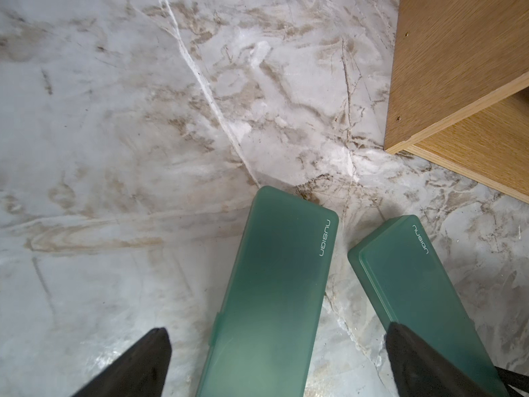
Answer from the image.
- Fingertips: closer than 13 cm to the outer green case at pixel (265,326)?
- Yep.
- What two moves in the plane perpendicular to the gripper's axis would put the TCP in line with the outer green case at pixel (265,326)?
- 0.9 cm left / 4.4 cm down.
